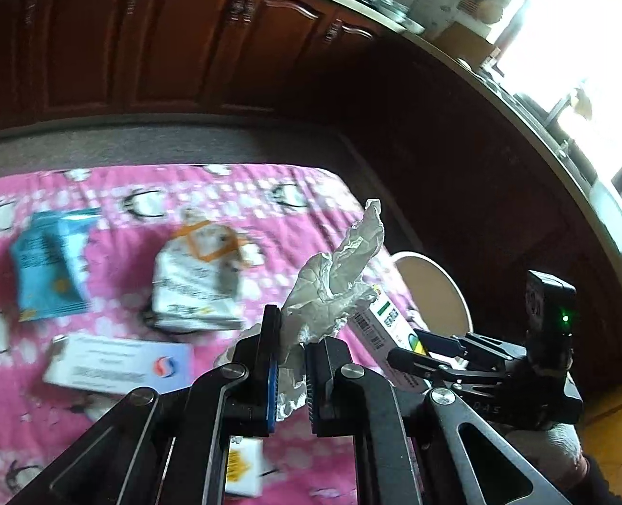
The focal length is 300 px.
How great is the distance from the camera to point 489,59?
1.260 metres

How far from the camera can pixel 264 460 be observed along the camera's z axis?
20.4 centimetres

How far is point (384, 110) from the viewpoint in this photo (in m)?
1.383

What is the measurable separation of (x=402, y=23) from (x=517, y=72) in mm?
771

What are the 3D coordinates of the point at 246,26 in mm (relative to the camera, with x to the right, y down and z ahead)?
(-239, -893, 894)

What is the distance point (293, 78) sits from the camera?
1.225 metres

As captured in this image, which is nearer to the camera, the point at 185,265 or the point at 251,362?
the point at 251,362

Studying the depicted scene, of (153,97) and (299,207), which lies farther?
(153,97)

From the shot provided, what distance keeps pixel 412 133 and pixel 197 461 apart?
57.94 inches

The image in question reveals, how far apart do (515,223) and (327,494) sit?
114.6 cm

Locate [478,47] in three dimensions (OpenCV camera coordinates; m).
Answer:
(1.064, -1.243, 1.273)

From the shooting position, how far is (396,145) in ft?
4.516

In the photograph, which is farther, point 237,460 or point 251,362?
point 237,460

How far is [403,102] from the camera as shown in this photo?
1277 millimetres

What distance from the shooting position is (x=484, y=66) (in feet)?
4.250

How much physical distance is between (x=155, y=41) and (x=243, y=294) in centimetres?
108.1

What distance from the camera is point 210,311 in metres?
0.245
